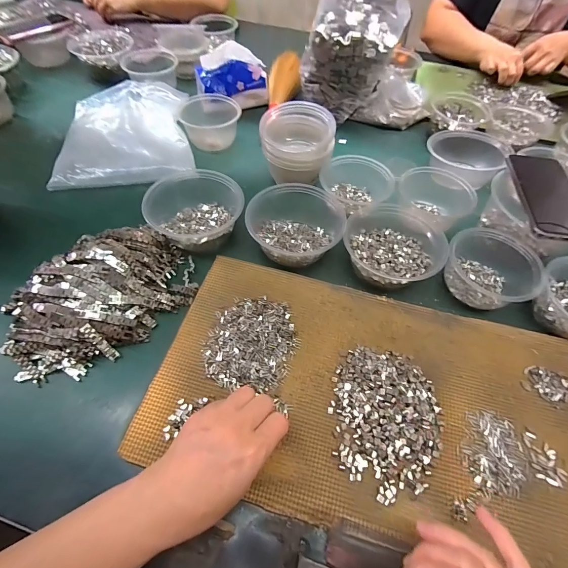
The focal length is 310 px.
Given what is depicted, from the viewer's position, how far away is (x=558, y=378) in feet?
1.189

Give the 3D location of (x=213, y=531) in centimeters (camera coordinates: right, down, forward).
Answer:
(-6.3, 22.1, 27.8)

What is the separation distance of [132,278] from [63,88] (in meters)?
0.589

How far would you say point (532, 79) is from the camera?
0.754 metres

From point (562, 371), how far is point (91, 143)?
30.49 inches

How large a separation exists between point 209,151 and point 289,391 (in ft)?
1.547

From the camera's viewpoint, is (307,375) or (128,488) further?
(307,375)

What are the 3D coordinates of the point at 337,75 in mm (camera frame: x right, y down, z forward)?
(103, -399, 594)

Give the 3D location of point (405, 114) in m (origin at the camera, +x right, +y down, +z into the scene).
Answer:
(0.253, -0.354, 0.648)

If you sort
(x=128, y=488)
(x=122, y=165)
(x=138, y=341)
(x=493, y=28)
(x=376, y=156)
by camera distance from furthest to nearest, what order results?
1. (x=493, y=28)
2. (x=376, y=156)
3. (x=122, y=165)
4. (x=138, y=341)
5. (x=128, y=488)

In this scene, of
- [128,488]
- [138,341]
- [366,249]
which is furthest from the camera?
[366,249]

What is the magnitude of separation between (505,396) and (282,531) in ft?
0.927

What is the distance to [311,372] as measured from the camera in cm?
36.0

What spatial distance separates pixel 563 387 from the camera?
356mm

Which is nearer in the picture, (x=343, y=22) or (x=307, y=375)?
(x=307, y=375)

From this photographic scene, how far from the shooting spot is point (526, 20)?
30.43 inches

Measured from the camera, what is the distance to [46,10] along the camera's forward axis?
0.868m

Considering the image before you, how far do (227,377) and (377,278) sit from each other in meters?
0.228

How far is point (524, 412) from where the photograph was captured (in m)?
0.344

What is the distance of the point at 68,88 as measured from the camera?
68.1 cm

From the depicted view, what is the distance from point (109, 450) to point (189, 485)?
5.23 inches

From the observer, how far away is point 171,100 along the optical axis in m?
0.609

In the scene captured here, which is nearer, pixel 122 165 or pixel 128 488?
pixel 128 488
